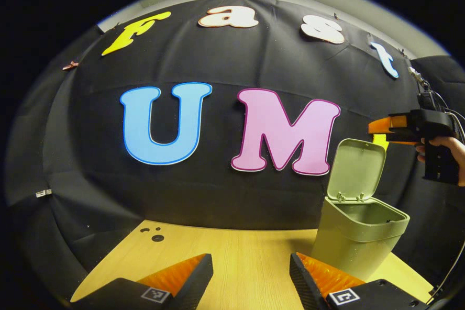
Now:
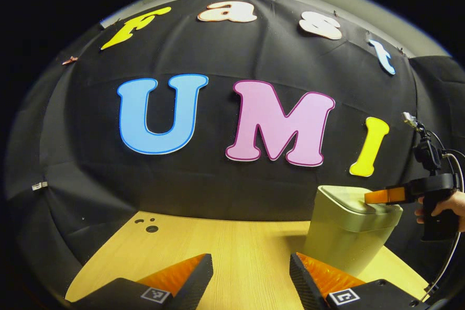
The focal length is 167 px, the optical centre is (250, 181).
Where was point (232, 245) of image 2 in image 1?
[238, 253]
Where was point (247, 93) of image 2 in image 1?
[252, 102]
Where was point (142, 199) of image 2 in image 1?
[147, 208]
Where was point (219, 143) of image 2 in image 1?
[225, 153]
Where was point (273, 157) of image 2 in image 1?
[279, 167]
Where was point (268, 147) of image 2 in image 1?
[274, 157]
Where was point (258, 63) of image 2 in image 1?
[262, 70]
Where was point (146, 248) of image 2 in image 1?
[151, 256]
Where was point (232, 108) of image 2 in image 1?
[236, 117]
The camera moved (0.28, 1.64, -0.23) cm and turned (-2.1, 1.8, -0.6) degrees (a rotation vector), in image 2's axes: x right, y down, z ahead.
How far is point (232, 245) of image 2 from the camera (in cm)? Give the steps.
Same point in image 1: (238, 253)
Lens distortion: too large to triangulate
Estimated depth ~ 54.4 cm
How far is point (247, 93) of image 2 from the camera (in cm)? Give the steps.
Same point in image 1: (252, 102)
Lens distortion: too large to triangulate
Estimated depth ~ 44.8 cm
